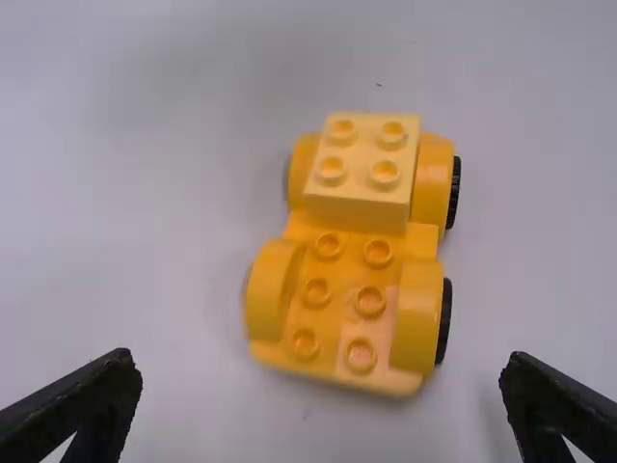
**Estimate how far from the lens the pale yellow four-stud block at (359, 157) is.**
~12.1 cm

**Say whether the yellow wheeled chassis at (337, 280) is located less than 5 cm from the camera that shot this. Return a boolean.**
false

**Say which is more distant from the camera: the surface at (583, 290) or the surface at (101, 263).**
the surface at (101, 263)

**the depth at the surface at (228, 447)?**
~11.9 cm

**Length of the straight line joining the pale yellow four-stud block at (359, 157) and the yellow wheeled chassis at (337, 280)?**
~4.0 cm

**If I'm looking through this camera, how far away is the surface at (351, 285)?**
~11.7 cm

